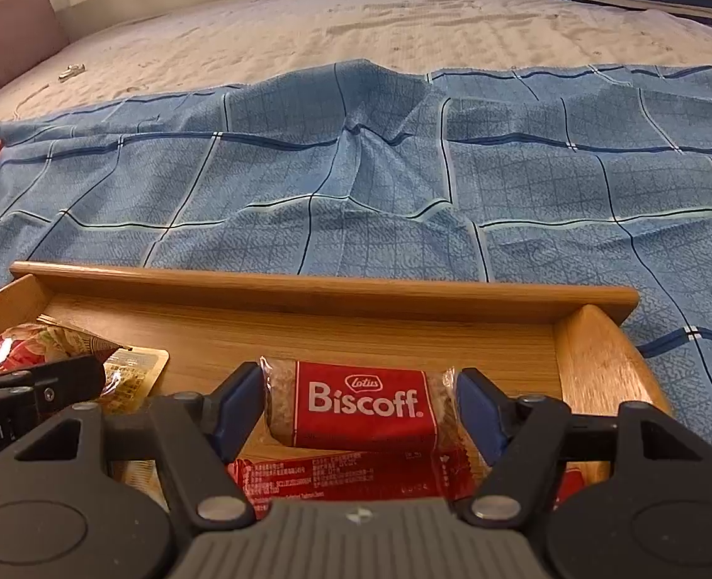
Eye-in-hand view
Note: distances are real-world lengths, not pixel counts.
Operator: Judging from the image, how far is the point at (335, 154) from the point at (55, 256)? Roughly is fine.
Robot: Best guess: 23 cm.
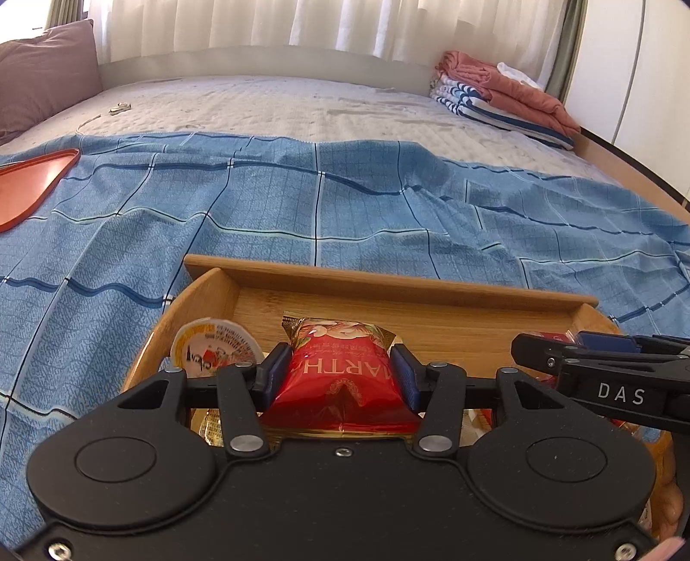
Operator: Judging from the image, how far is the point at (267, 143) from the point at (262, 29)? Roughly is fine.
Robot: Best guess: 96 cm.
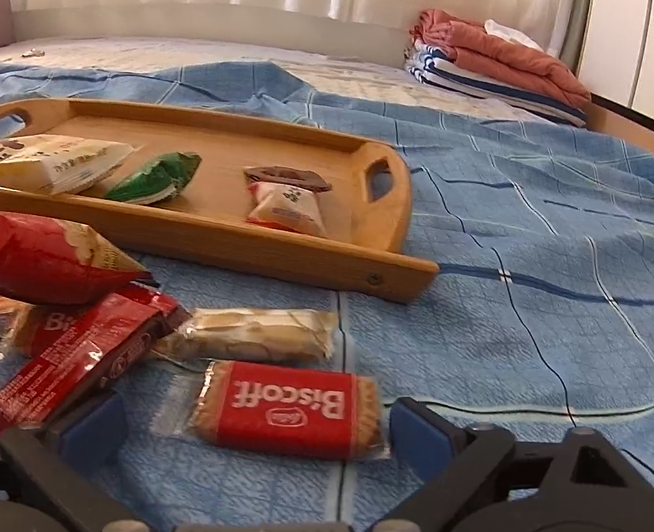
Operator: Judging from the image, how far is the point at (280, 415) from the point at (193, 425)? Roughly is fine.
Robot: Best guess: 3 cm.
